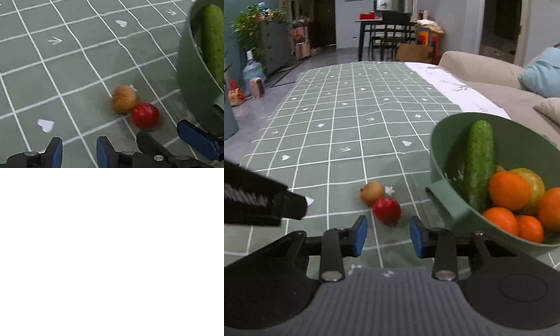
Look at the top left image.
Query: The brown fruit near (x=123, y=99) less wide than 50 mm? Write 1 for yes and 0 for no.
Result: 1
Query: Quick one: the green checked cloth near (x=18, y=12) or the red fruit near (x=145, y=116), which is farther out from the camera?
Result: The green checked cloth.
